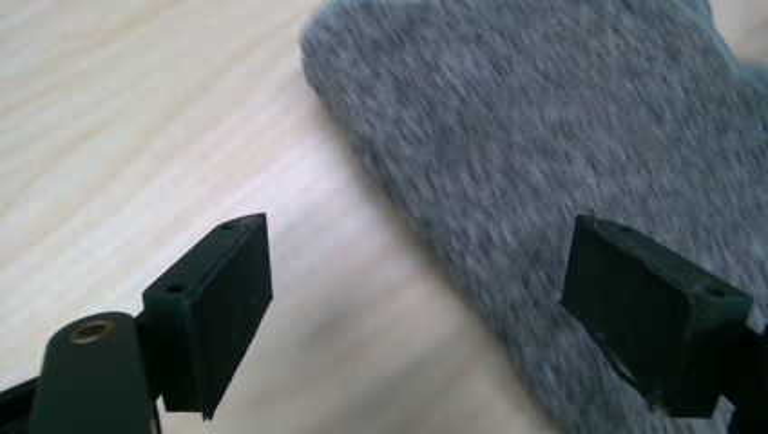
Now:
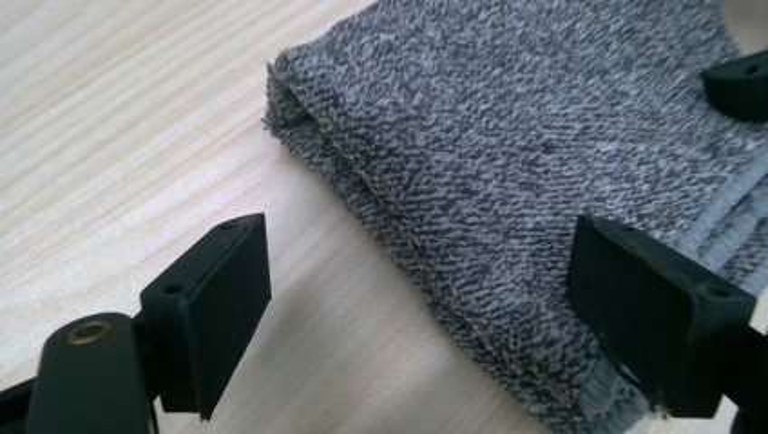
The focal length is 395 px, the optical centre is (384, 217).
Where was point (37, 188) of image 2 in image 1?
hidden
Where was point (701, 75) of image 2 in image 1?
moved
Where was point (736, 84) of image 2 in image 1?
moved
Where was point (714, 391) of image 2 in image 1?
on the gripper
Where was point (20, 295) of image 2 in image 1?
hidden
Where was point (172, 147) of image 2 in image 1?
[353, 241]
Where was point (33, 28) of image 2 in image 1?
[216, 105]
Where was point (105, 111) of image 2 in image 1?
[287, 197]
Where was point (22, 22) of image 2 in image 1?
[206, 99]
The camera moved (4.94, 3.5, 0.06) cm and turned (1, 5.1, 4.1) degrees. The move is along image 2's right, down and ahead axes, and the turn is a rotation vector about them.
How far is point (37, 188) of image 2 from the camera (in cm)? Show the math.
Same point in image 1: hidden, so can't triangulate
Depth ≈ 12.3 cm
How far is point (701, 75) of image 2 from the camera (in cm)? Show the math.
Same point in image 1: it moved, so can't triangulate
Depth ≈ 12.5 cm
